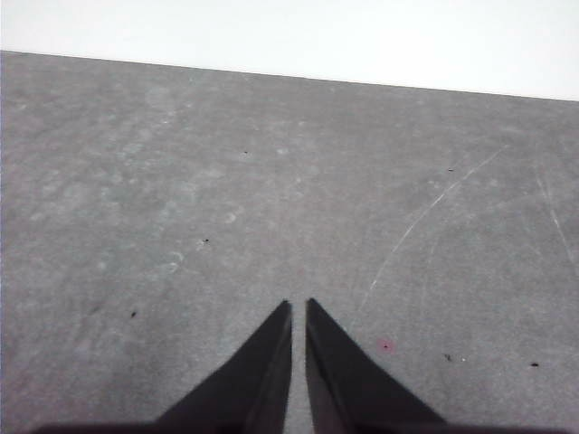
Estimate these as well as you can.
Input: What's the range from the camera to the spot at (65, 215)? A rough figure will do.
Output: Measured from the camera, the spot at (65, 215) is 34 cm away.
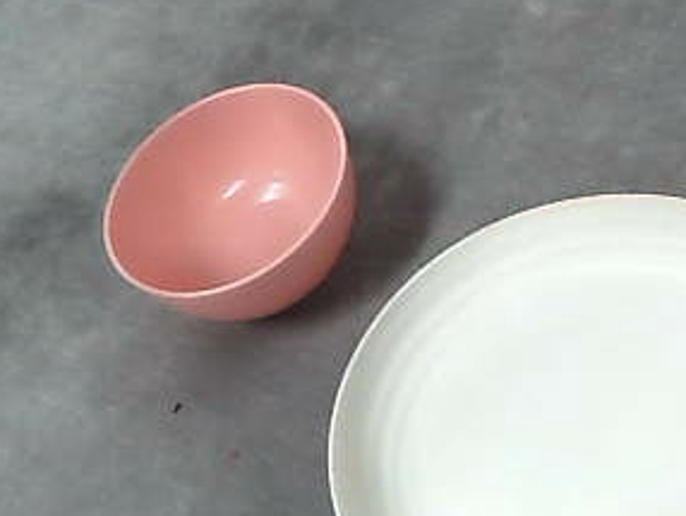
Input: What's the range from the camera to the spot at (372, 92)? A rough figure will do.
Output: Measured from the camera, the spot at (372, 92) is 57 cm away.
